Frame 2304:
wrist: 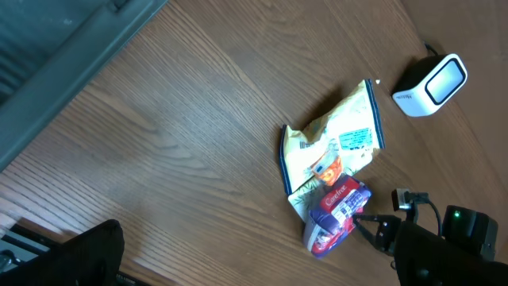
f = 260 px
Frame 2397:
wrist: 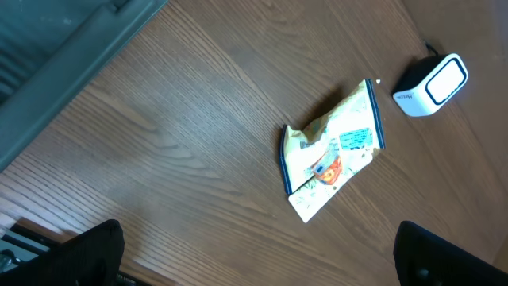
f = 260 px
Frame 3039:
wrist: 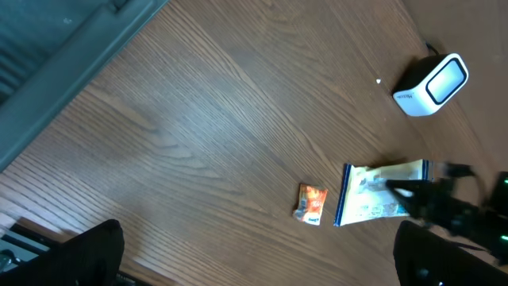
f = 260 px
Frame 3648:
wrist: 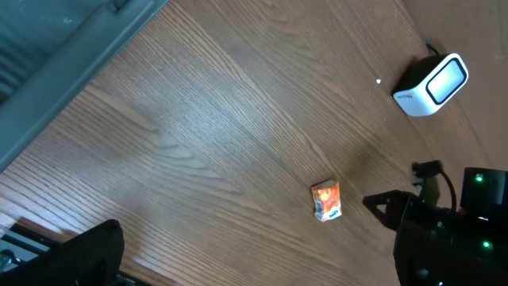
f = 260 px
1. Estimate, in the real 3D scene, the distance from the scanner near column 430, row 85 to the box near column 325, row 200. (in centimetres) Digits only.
32.4
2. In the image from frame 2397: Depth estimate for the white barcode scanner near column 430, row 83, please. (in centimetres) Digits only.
53.1
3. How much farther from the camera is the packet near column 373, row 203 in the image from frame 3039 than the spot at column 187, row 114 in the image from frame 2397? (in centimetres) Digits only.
17.9
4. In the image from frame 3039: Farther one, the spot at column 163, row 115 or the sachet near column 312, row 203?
sachet near column 312, row 203
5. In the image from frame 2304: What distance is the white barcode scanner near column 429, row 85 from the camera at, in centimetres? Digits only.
53.4
